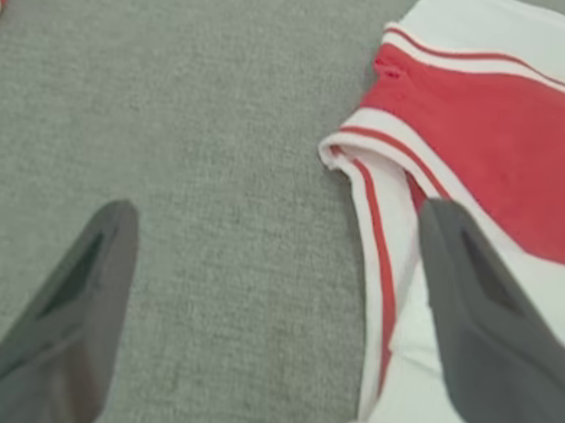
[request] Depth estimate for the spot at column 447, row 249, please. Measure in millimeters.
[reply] 98
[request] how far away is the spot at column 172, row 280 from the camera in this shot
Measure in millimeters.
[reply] 191
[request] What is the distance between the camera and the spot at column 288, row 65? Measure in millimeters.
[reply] 269
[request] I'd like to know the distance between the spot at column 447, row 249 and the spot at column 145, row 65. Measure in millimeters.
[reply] 179
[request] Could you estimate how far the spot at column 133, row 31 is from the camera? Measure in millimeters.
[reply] 266
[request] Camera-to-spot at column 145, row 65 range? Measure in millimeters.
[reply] 251
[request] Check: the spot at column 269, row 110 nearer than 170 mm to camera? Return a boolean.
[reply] False
